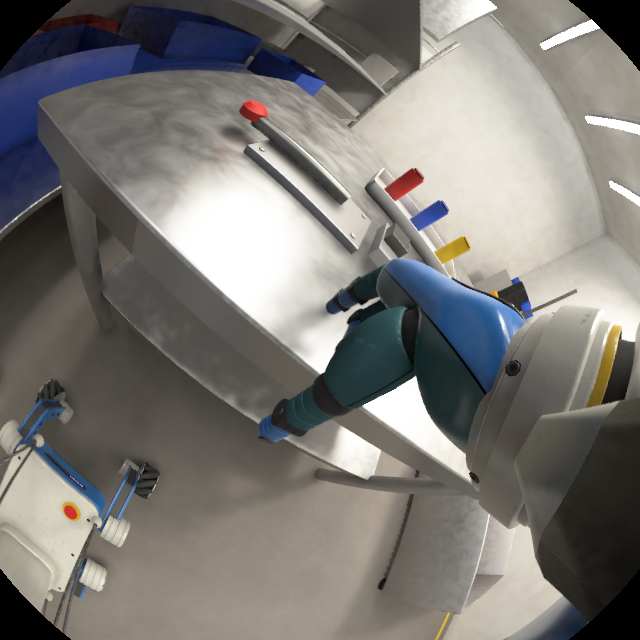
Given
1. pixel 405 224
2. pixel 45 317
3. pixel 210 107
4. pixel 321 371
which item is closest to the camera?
pixel 321 371

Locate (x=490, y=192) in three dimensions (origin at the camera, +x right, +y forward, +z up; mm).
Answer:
(3328, 3495, 2488)

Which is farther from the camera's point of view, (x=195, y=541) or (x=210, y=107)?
(x=195, y=541)

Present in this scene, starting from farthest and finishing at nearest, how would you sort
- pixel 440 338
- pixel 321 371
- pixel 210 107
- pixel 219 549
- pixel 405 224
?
pixel 219 549 → pixel 405 224 → pixel 210 107 → pixel 321 371 → pixel 440 338

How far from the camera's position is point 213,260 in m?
0.161

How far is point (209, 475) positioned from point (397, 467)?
1.170 meters

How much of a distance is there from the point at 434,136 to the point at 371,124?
1.197 metres

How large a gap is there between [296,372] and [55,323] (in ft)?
3.195

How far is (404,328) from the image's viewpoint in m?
0.082

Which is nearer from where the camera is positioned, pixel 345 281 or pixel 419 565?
pixel 345 281

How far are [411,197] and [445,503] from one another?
1636 millimetres

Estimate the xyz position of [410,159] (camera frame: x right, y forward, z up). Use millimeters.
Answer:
(1725, 3738, 3060)

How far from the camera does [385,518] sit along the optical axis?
111.5 cm

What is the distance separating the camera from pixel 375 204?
0.401 m

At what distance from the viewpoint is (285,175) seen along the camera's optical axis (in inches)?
9.27

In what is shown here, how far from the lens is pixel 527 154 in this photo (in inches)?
102.03

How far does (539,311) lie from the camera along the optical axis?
3.421 meters

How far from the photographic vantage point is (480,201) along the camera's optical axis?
12.197 feet

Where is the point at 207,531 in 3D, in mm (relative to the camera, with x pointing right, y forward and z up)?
(-417, 595, -784)

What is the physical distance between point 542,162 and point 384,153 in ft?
10.648

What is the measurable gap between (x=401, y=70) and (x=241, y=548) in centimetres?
423.2

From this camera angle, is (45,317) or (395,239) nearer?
(395,239)

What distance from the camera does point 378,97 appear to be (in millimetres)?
2045
